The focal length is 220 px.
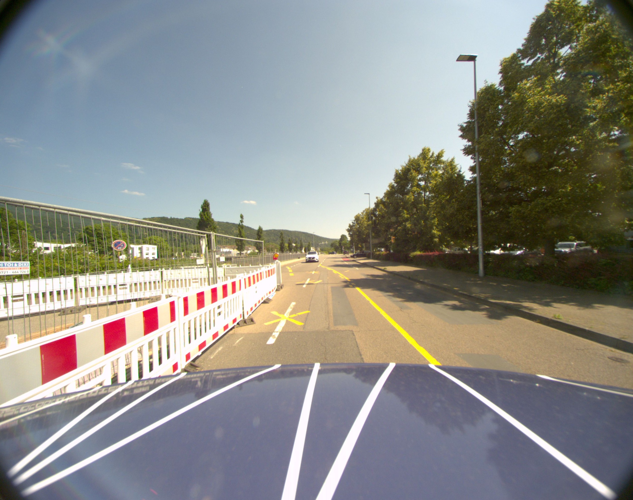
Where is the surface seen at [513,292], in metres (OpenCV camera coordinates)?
(6.65, 1.36, 7.54)

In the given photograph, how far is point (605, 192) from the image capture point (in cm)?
669

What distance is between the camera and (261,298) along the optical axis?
6.65 m

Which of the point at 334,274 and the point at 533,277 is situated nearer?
the point at 533,277

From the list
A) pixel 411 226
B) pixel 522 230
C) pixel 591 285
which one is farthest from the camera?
pixel 411 226

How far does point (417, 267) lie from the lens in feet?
56.1

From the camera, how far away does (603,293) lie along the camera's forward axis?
6.06 metres

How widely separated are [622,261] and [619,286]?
71cm

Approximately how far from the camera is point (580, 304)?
577 centimetres

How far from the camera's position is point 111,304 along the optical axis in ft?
24.3

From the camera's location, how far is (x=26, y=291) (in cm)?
624

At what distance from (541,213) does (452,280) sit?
4133mm

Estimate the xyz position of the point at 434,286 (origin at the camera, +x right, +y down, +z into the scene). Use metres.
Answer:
(4.96, 1.43, 9.48)

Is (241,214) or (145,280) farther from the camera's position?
(241,214)

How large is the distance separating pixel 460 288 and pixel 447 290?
97cm

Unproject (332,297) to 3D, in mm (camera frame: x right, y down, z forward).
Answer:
(509, 1615, 7954)

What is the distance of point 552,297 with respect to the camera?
6535mm

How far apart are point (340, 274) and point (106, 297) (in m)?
12.1

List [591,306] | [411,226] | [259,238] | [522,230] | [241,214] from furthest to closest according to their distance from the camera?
[259,238], [241,214], [411,226], [522,230], [591,306]

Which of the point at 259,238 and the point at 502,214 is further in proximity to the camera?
the point at 259,238

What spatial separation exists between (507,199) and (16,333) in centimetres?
1633

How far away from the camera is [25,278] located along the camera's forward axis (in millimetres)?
10312

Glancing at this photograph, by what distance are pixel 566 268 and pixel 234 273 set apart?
11386 millimetres
